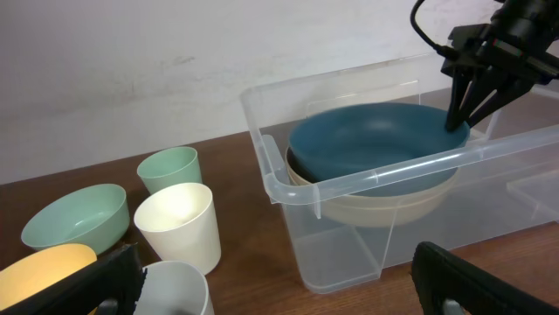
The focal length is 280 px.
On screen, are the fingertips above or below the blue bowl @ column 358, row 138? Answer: below
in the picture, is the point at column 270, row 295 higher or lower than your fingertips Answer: lower
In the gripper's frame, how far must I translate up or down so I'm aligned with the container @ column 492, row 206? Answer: 8.3 cm down
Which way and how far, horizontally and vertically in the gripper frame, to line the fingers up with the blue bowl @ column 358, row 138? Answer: 11.6 cm to the right and 8.7 cm down
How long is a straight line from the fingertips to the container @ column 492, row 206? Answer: 25.7 cm
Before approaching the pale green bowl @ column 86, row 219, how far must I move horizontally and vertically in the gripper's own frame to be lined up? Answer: 28.7 cm to the left and 19.1 cm down
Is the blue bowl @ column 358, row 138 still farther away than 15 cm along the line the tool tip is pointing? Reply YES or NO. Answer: YES
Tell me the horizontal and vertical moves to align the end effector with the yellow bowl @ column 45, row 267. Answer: 25.2 cm to the left and 16.6 cm down
